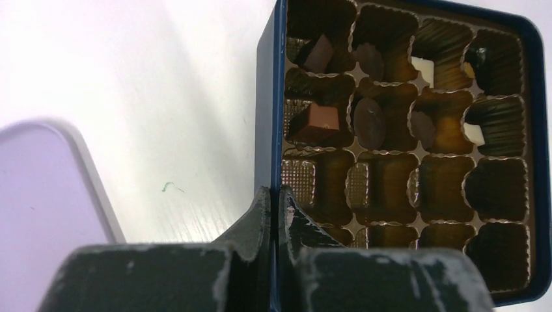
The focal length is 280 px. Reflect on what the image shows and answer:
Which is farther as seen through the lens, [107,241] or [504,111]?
[107,241]

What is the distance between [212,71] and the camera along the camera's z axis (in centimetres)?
24.9

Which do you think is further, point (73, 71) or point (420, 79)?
point (73, 71)

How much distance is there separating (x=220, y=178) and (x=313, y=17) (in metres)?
0.141

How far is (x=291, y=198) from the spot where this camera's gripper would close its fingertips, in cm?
2.8

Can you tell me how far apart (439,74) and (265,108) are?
0.129 metres

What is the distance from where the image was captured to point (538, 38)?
7.03 inches

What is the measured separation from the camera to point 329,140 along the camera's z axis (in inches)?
7.03

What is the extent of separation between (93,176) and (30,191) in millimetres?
52

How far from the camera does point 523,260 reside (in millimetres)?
173

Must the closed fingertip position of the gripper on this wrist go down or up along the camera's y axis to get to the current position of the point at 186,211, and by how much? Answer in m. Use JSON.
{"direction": "down", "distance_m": 0.027}

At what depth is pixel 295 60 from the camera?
186mm

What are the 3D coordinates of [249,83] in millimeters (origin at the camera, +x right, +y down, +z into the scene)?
(-27, -65, 248)

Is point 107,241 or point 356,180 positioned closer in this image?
point 356,180

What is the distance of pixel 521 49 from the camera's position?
0.598 feet

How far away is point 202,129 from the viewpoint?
0.242 meters

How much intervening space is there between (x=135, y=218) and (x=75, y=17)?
191 millimetres

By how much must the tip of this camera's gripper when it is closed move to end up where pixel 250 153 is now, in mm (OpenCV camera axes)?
(-24, -22, 91)

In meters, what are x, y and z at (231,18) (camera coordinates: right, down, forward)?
(-0.045, -0.127, 0.255)

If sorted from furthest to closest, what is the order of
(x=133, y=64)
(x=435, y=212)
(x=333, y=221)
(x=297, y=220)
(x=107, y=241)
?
(x=133, y=64), (x=107, y=241), (x=435, y=212), (x=333, y=221), (x=297, y=220)

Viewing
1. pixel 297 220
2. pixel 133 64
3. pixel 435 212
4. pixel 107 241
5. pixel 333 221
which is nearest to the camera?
pixel 297 220

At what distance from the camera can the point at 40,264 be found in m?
0.223

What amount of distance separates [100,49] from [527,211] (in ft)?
1.149

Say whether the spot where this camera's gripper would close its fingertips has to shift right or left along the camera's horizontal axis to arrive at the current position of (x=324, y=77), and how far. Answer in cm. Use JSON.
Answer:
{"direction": "right", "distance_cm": 2.8}

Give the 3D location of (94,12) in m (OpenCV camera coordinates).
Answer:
(-0.169, -0.131, 0.253)

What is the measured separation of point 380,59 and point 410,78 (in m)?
0.027

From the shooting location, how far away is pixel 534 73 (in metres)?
0.181
